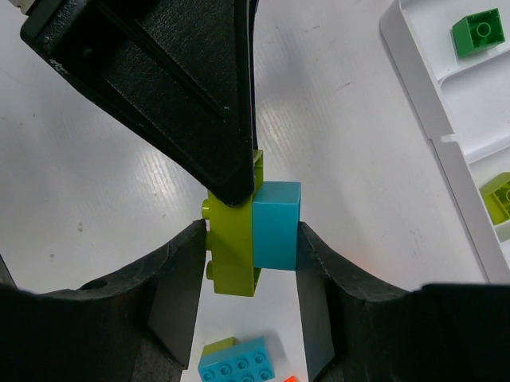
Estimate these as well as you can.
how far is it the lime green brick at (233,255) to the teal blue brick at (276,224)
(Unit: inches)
1 inch.
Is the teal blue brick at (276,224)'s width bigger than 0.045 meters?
No.
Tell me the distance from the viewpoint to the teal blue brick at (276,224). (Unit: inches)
5 inches.
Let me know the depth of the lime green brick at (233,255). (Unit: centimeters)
14 centimeters.
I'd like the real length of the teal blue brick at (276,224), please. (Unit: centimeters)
4 centimeters.
